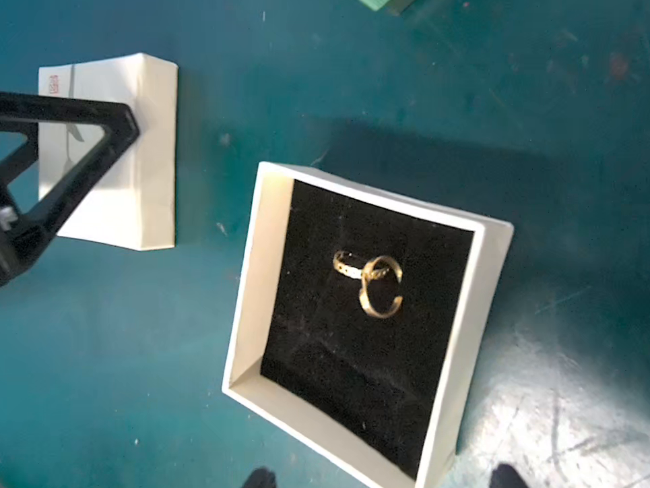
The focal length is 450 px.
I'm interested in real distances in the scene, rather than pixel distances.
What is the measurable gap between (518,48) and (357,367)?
4.62 inches

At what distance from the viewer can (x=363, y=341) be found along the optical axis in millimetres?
167

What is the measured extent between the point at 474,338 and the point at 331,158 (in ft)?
0.289

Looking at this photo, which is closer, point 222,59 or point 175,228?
point 222,59

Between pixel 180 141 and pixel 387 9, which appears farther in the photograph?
pixel 180 141

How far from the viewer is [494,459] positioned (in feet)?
0.496

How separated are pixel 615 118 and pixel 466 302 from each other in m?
0.068

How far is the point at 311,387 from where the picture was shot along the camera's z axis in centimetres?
18.1

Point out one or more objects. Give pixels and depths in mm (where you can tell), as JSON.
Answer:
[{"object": "rings", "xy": [372, 272]}, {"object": "box", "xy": [483, 291], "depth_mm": 140}]

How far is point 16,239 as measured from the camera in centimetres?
19.7

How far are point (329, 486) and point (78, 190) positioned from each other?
16.1 centimetres

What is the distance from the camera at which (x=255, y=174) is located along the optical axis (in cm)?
21.3

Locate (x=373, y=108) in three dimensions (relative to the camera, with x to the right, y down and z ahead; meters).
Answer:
(0.020, -0.049, 0.176)

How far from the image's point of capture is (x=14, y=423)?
0.361 meters

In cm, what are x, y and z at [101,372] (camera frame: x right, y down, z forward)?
(-13.4, 7.3, 29.2)

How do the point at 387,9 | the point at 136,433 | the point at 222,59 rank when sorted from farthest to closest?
the point at 136,433, the point at 222,59, the point at 387,9

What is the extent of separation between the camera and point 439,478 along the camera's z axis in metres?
0.157

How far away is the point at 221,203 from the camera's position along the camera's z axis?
227mm
